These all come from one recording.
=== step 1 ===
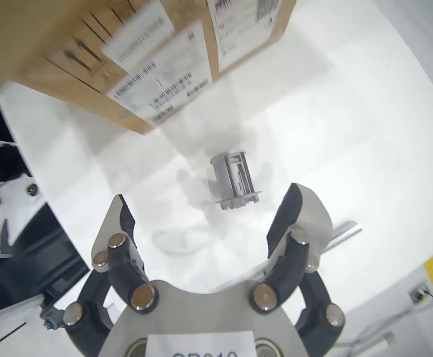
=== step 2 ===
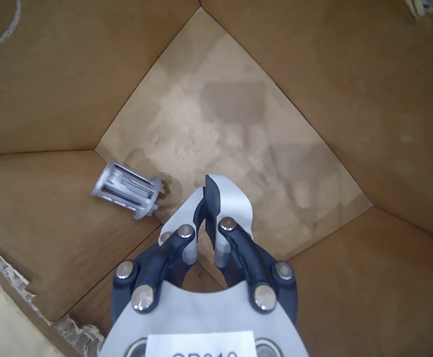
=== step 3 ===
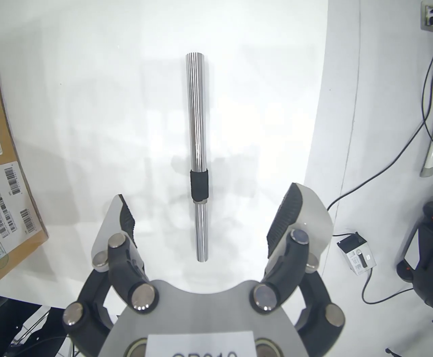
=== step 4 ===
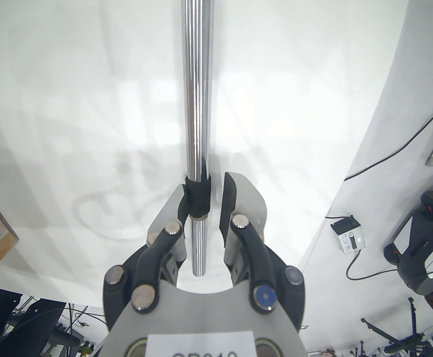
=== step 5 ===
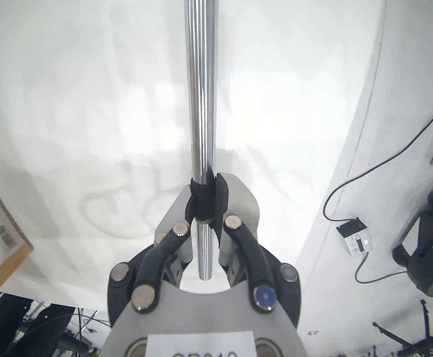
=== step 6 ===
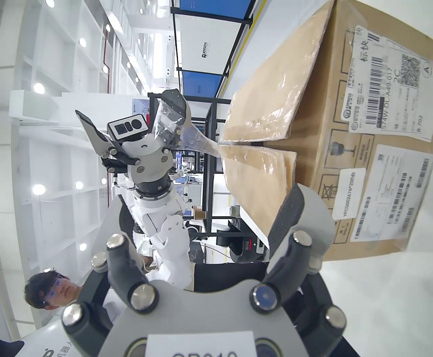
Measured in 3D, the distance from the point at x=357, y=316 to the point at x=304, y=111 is 33 centimetres.
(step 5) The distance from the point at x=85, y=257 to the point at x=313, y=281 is 132 centimetres.
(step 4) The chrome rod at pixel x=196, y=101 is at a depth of 10 centimetres.
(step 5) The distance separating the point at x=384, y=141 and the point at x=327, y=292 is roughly 107 centimetres.
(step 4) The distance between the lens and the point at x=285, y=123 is 11 centimetres.
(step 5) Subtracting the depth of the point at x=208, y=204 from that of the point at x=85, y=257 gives 9 centimetres.
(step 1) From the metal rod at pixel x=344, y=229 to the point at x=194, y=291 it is 23 centimetres.
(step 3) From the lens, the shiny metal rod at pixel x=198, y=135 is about 17 centimetres away.
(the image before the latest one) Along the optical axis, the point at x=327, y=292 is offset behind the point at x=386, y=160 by 36 centimetres.
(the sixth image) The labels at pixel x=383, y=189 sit 16 centimetres from the camera.
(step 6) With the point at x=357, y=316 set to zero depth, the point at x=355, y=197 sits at -8 centimetres.
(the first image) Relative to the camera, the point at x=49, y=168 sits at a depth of 27 centimetres.
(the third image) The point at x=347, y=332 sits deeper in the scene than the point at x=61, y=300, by 77 centimetres.
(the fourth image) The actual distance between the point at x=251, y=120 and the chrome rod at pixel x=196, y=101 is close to 4 centimetres.
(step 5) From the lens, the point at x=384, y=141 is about 70 centimetres away.
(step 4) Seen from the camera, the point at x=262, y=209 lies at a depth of 9 centimetres.
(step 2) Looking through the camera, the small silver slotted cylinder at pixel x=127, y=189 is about 17 centimetres away.
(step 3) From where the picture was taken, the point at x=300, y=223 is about 8 centimetres away.
